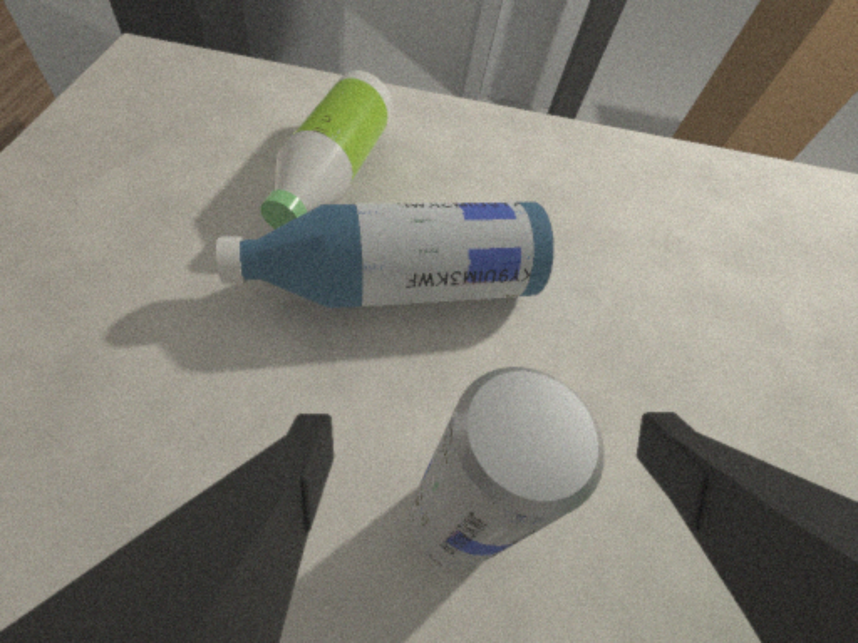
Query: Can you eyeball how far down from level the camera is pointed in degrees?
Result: 54 degrees
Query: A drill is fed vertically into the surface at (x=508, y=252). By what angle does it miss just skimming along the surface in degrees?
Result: 46 degrees
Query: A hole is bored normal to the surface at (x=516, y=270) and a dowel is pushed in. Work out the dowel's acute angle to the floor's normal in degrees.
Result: 66 degrees
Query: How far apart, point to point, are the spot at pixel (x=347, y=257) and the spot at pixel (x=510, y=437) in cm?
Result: 17.0cm
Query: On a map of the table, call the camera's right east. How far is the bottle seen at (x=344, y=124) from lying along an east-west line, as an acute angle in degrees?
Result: 74 degrees
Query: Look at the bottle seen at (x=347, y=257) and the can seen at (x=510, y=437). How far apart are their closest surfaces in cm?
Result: 10.9cm
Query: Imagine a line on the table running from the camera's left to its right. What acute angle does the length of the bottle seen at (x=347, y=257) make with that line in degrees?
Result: 11 degrees
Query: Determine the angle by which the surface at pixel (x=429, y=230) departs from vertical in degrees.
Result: 73 degrees
